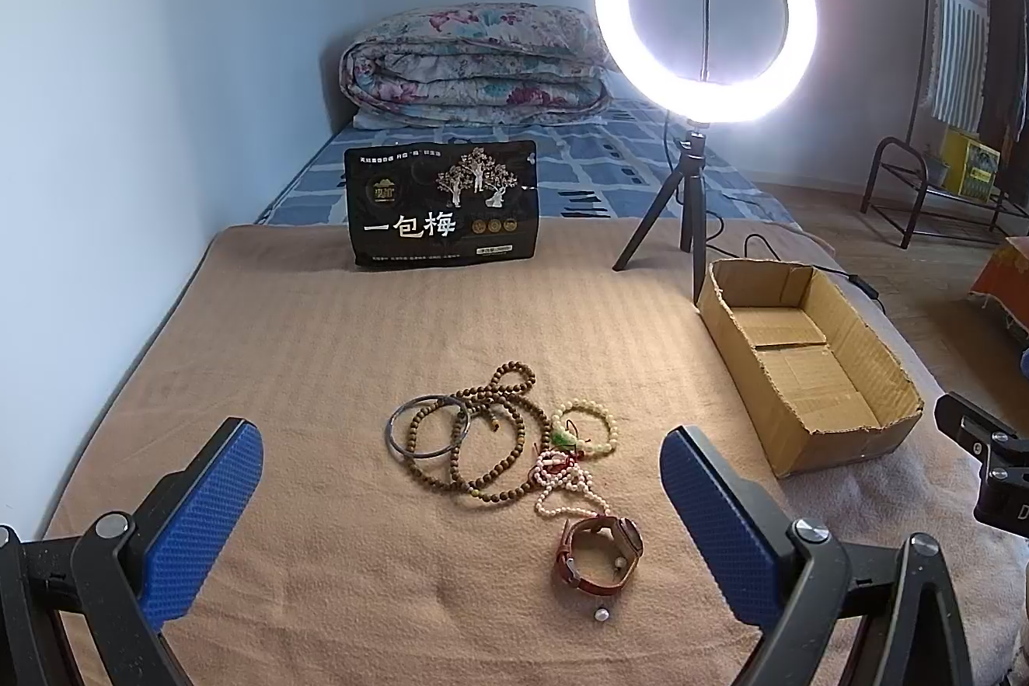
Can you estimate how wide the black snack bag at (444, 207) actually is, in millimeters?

154 mm

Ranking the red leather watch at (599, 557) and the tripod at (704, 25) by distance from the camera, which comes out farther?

the tripod

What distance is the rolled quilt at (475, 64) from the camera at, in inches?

44.7 in

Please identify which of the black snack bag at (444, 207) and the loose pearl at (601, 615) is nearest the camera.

the loose pearl

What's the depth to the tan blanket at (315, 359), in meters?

0.468 m

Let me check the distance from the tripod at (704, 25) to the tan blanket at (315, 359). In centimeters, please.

54.5 cm

